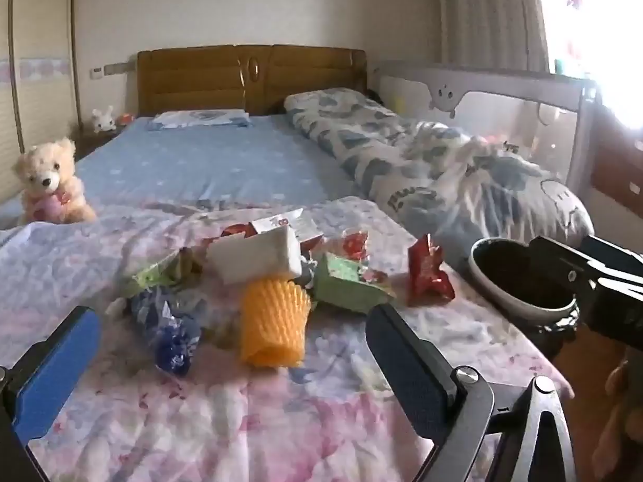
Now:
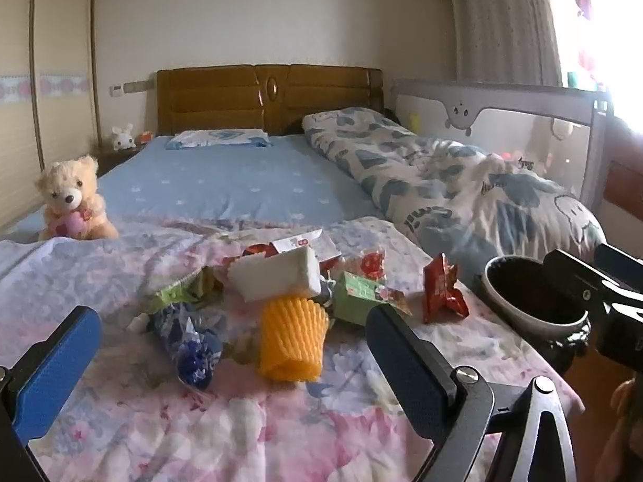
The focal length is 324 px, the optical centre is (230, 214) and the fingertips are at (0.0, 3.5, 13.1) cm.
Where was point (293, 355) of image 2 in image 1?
[274, 340]
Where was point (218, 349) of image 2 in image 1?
[196, 334]
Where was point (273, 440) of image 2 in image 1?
[255, 430]
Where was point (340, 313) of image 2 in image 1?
[322, 295]
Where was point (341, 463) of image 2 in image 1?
[327, 453]
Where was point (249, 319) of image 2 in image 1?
[229, 302]
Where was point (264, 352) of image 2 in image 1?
[245, 337]
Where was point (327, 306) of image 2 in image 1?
[309, 288]
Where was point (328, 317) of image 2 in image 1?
[310, 300]
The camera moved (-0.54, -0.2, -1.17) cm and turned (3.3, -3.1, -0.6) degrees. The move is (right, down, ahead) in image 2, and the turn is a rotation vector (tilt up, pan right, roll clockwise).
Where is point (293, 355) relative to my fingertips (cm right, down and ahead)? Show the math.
Match in image 1: (274, 340)
Lens distortion: too large to triangulate
Estimated depth: about 24.6 cm
Right of the camera: about 5.1 cm
Down from the camera: about 11.6 cm
From the fingertips = (right, down, depth) - fingertips = (5.1, 11.6, 24.6) - (0.0, 3.5, 13.1) = (5.1, 8.1, 11.5) cm
Between the fingers? no
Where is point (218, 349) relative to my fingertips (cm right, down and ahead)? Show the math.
Match in image 1: (196, 334)
Lens distortion: small
Without the rotation = (196, 334) rotated by (-3.3, 3.1, 0.6) degrees = (212, 355)
Disparity in x = 212 - 218 = -6 px, too small to triangulate
Estimated depth: about 27.3 cm
Right of the camera: about -1.1 cm
Down from the camera: about 12.1 cm
From the fingertips = (right, down, depth) - fingertips = (-1.1, 12.1, 27.3) - (0.0, 3.5, 13.1) = (-1.1, 8.6, 14.2) cm
Between the fingers? no
